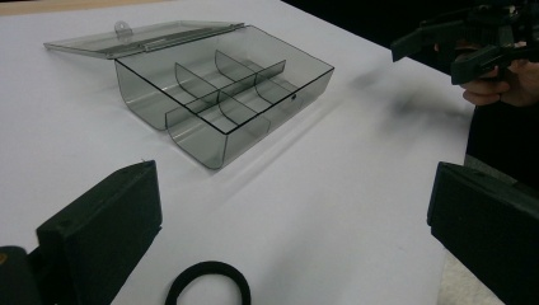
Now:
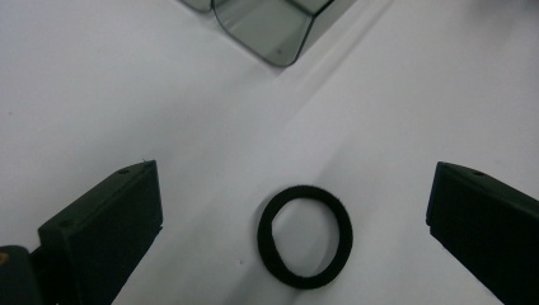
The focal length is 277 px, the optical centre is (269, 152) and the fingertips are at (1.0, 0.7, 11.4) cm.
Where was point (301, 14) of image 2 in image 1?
[220, 134]
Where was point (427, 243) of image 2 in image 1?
out of view
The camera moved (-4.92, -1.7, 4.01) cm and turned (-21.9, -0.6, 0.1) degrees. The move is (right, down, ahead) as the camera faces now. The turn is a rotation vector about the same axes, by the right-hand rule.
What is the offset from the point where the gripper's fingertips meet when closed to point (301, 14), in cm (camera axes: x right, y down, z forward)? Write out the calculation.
In image 1: (220, 134)
Lens distortion: small
With the camera's turn undone = (220, 134) rotated by (21.9, 0.6, -0.1) degrees = (218, 19)
Shift in x = 218 − 301 = -83 px
Pixels from centre = 218 − 269 = -51 px
Depth = (focal length × move right − pixels from centre × move ahead) / shift = (277 × (-4.92) − (-51) × 4.01) / (-83) = (-1362.84 − (-204.51)) / (-83) = -1158.33 / (-83) = 14.0 cm
Right of the camera = (x − centre x) × depth / focal length = (301 − 269) × 14.0 / 277 = 1.6 cm
Down from the camera = (y − centre y) × depth / focal length = (14 − 152) × 14.0 / 277 = -7.0 cm
Offset = (right, down, depth) − fingertips = (1.6, -7.0, 14.0) − (1.0, 0.7, 11.4) = (0.6, -7.7, 2.6) cm
Between the fingers? no
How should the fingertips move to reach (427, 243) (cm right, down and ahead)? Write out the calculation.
In image 1: out of view, so can't triangulate
Depth ≈ 14.9 cm
Right of the camera = (x − centre x) × depth / focal length = (427 − 269) × 14.9 / 277 = 8.5 cm
Down from the camera = (y − centre y) × depth / focal length = (243 − 152) × 14.9 / 277 = 4.9 cm
Offset = (right, down, depth) − fingertips = (8.5, 4.9, 14.9) − (1.0, 0.7, 11.4) = (7.5, 4.2, 3.5) cm
Between the fingers? no
